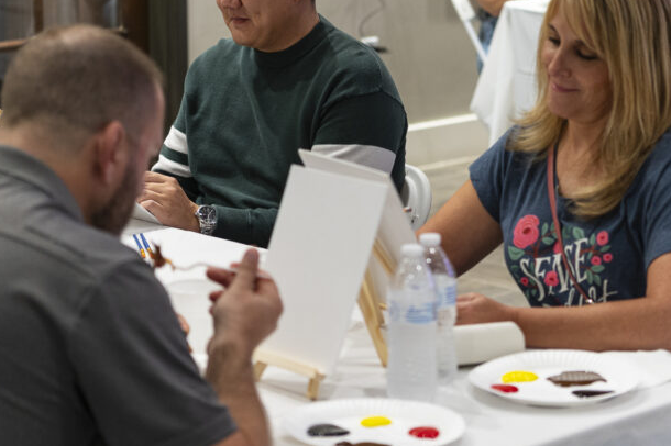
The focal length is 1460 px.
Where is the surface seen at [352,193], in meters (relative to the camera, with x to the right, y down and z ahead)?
(0.02, -0.04, 1.81)

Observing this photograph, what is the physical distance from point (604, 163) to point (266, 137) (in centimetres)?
91

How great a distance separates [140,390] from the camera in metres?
1.46

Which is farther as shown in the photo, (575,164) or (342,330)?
(575,164)

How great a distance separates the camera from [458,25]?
6.54 m

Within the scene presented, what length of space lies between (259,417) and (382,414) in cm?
26

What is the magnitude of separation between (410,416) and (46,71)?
23.9 inches

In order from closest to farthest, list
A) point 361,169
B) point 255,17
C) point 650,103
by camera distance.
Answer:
point 361,169
point 650,103
point 255,17

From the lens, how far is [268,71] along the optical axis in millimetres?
2938

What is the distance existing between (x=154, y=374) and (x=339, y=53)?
1.50m

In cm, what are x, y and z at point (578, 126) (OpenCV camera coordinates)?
(38, -15, 228)

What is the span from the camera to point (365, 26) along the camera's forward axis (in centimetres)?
614

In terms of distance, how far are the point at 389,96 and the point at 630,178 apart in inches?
31.4

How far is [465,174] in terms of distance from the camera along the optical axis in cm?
621

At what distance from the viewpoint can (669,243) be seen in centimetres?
205

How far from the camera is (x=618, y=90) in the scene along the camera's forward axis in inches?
85.5

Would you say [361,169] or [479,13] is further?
[479,13]

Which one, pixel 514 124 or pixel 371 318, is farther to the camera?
pixel 514 124

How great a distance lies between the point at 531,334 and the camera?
6.68 ft

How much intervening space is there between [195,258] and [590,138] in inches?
27.7

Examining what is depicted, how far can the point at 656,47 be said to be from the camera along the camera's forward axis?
2.16 m

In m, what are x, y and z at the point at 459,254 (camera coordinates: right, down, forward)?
(0.21, 0.05, 2.44)

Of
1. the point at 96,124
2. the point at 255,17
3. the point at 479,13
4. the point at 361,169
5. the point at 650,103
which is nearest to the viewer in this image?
the point at 96,124
